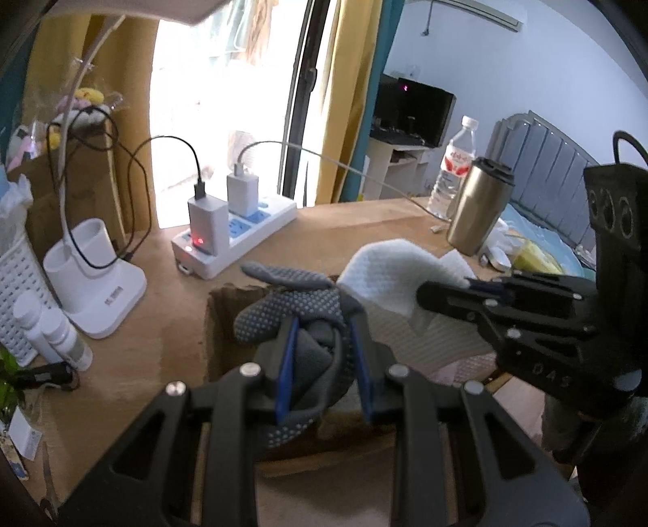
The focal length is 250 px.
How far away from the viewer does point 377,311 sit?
0.147 metres

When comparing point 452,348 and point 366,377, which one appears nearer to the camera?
point 366,377

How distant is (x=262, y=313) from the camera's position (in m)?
0.129

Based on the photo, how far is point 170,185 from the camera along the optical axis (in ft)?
5.246

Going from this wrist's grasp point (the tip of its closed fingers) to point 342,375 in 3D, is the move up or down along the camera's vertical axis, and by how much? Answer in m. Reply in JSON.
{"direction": "down", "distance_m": 0.019}

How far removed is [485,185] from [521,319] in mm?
309

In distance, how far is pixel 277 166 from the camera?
4.144 ft

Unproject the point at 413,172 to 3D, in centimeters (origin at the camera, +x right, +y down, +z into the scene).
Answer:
(61.9, -60.8, 153.6)

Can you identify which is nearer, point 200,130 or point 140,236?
point 140,236

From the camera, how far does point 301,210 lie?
1.364 feet

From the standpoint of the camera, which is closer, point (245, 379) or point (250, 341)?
point (245, 379)

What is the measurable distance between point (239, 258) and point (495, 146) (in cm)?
216.0

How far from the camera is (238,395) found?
0.212ft

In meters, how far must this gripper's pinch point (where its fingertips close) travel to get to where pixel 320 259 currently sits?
0.196

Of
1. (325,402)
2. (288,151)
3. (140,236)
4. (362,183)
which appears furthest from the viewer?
(362,183)

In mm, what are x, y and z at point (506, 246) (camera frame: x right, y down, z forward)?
(368, -32, 395)

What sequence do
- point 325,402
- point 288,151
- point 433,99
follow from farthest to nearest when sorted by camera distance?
point 433,99 > point 288,151 > point 325,402

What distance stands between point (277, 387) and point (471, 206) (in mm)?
397

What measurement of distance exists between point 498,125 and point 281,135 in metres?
1.723

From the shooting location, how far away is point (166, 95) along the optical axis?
1.106 meters

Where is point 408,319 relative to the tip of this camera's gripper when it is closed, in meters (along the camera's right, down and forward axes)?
(0.053, 0.000, 0.013)

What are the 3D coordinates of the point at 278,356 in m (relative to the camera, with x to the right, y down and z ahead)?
(-0.016, 0.035, 0.087)

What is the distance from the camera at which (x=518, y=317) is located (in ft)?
0.294

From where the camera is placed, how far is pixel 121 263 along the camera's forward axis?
0.227m

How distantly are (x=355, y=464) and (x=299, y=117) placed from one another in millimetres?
1226

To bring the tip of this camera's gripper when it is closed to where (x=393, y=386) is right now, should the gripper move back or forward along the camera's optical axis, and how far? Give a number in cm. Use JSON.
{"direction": "back", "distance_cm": 5.7}

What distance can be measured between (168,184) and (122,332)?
71.76 inches
